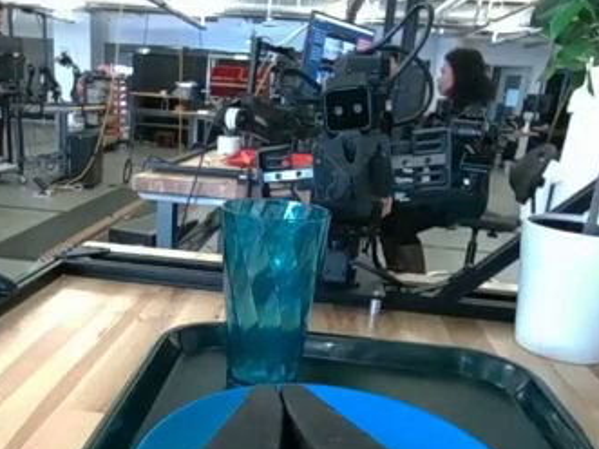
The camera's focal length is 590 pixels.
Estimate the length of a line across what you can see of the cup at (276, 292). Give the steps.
Actual span ~ 7.8 cm
Edge pixels: (225, 292), (313, 292)
Apparent span = 313 - 225 = 88 px
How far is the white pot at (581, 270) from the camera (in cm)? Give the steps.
Actual span ~ 13.8 cm
Edge pixels: (572, 363), (592, 235)
Apparent span = sqrt((592 - 572)**2 + (363 - 235)**2) = 130 px
Depth = focal length * actual span / apparent span = 590 * 13.8 / 130 = 62.6 cm
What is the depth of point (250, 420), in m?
0.088
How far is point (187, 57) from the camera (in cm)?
484.4
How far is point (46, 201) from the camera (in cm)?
506.6
